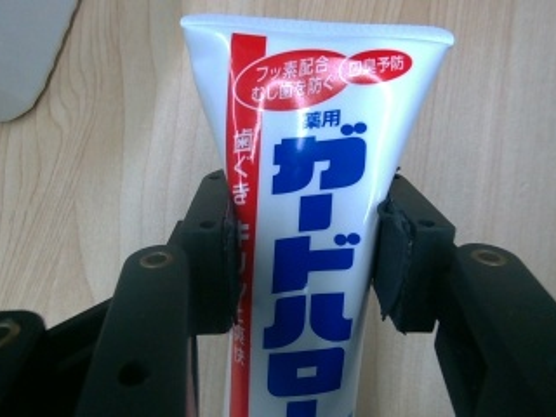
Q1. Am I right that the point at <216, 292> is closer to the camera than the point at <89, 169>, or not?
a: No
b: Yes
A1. b: Yes

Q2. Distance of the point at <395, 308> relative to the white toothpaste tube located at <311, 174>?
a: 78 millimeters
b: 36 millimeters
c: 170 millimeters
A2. b: 36 millimeters

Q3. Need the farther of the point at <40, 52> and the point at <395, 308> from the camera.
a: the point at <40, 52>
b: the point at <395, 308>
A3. a: the point at <40, 52>

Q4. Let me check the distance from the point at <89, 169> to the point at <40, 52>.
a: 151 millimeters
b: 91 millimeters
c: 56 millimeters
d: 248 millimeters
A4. c: 56 millimeters

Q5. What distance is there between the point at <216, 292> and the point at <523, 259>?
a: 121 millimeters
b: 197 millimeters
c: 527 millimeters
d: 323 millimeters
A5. a: 121 millimeters

